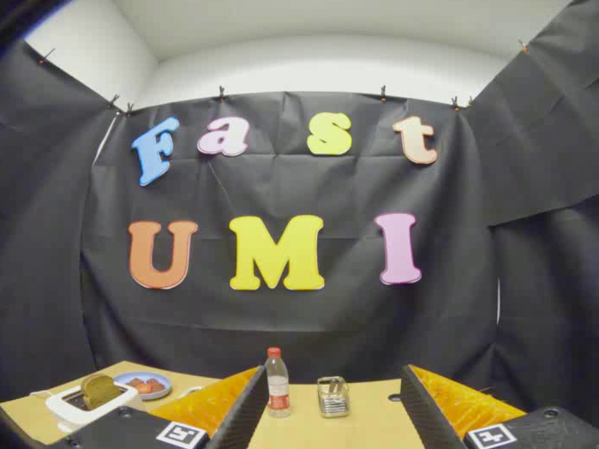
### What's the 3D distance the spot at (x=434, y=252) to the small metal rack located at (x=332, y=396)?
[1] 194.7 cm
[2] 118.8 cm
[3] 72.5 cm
3

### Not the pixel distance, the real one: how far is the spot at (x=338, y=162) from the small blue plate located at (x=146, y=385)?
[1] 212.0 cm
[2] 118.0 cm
2

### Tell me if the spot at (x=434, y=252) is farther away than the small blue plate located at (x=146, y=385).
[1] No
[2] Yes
2

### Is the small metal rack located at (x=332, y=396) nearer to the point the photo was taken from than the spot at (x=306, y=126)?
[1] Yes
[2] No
1

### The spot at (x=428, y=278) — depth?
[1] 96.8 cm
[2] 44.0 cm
1

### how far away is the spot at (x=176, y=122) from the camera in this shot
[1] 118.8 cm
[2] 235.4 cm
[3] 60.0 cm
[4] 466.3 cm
1

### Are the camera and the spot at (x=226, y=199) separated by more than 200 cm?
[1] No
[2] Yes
1

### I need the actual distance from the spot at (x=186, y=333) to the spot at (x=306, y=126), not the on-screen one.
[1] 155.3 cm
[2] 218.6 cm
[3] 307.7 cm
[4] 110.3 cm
4

